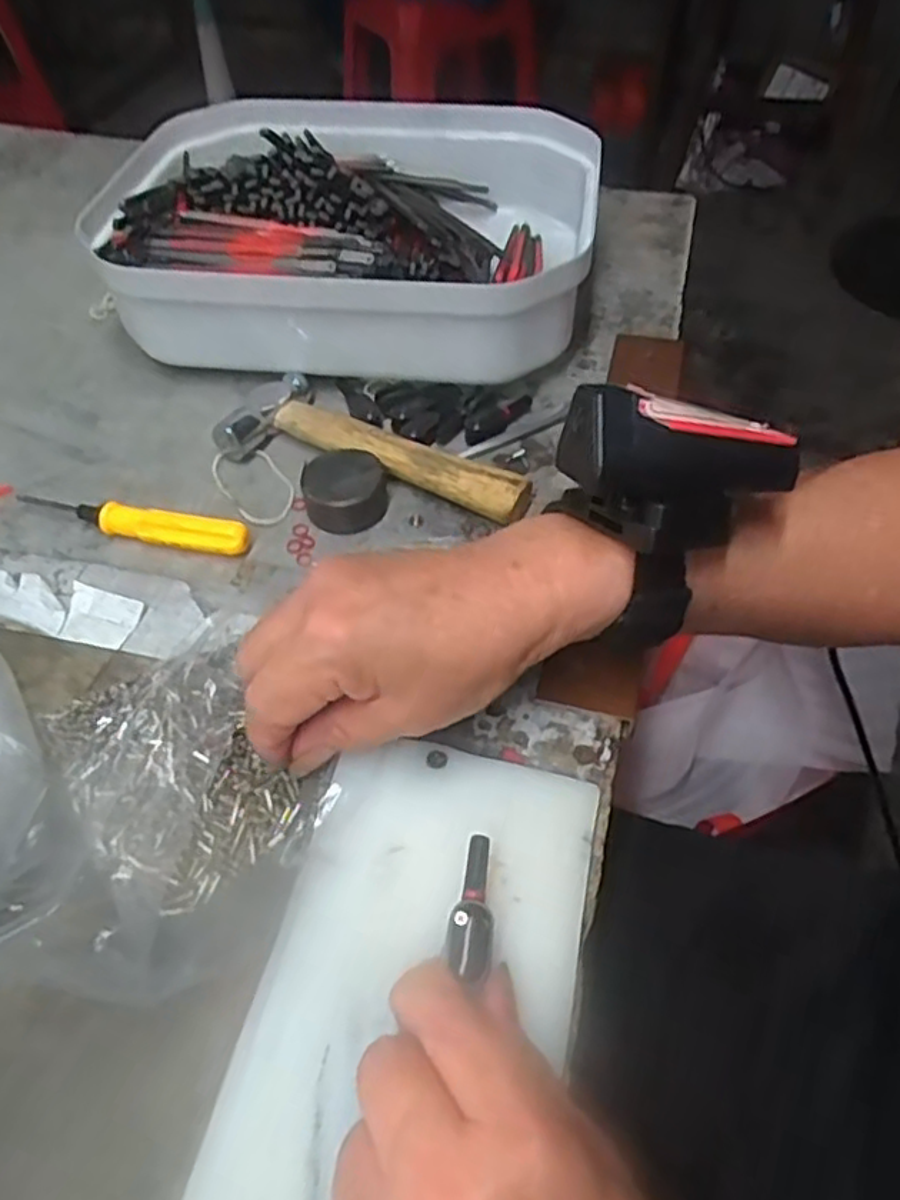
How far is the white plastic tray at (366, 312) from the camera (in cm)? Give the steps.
Endpoints: (75, 227), (592, 250)
True size ≈ 30.7 cm
Size in pixels = √((592 - 75)² + (250 - 227)²) = 518 px
Focal length ≈ 810 px
Distance = focal length × true size / size in pixels = 810 × 30.7 / 518 = 48.0 cm
